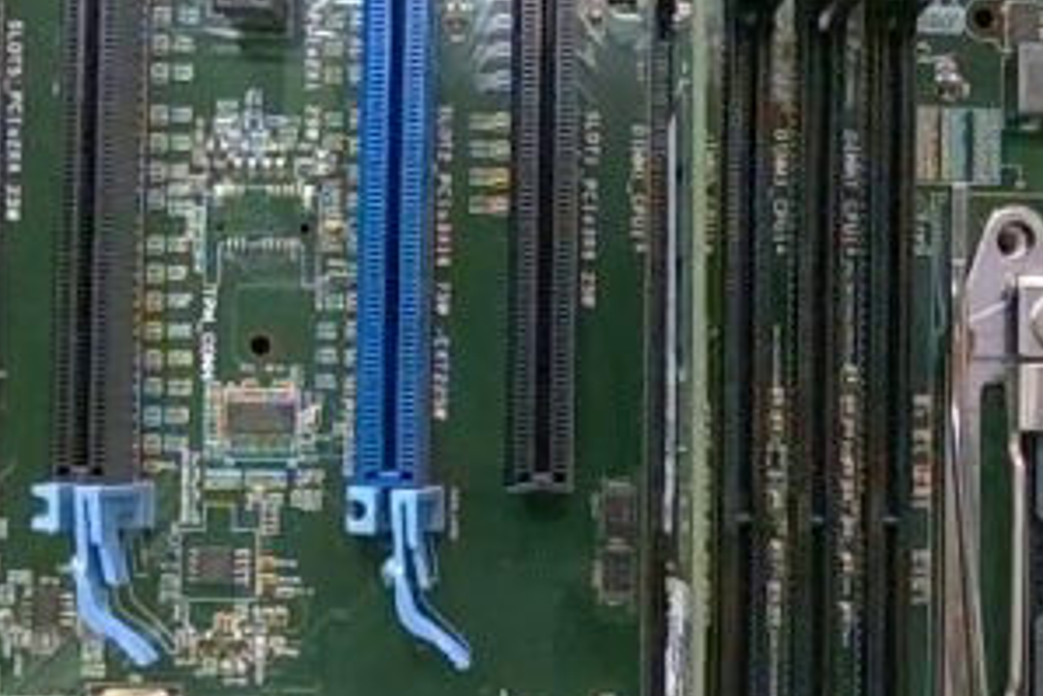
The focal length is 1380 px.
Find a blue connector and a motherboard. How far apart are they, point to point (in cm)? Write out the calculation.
Blue connector: at (96, 515), depth ≈ 18.0 cm
Motherboard: at (453, 295), depth ≈ 19.6 cm
Gap across the image ≈ 5.4 cm
Depth gap = 19.6 − 18.0 = 1.6 cm
Straight-line distance = √(gap across the image² + depth gap²) = √(5.4² + 1.6²) = 5.6 cm
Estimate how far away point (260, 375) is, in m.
0.20
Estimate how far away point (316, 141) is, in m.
0.20
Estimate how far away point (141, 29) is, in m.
0.20
